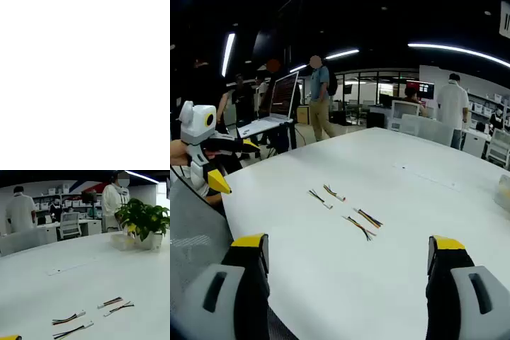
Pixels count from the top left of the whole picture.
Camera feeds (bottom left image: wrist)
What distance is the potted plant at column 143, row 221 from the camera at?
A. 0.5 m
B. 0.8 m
B
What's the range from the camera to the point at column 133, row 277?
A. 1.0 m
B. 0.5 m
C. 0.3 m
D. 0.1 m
B
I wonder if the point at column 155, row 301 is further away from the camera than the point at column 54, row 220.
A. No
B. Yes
A
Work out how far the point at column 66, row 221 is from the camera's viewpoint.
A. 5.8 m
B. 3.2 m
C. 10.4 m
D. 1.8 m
B
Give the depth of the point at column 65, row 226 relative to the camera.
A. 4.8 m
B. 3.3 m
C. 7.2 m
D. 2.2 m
B
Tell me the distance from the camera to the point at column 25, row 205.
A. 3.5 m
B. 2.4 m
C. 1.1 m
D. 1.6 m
B
